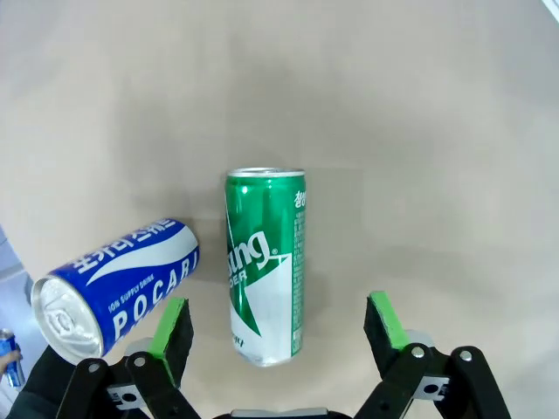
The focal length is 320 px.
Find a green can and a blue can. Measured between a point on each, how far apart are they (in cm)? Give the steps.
Green can: at (265, 196), depth ≈ 18.1 cm
Blue can: at (88, 301), depth ≈ 12.5 cm
Gap across the image ≈ 9.4 cm
Depth gap = 18.1 - 12.5 = 5.6 cm
Total distance = √(gap across the image² + depth gap²) = √(9.4² + 5.6²) = 10.9 cm
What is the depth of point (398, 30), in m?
0.191
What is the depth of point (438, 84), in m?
0.195
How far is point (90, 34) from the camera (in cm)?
22.8
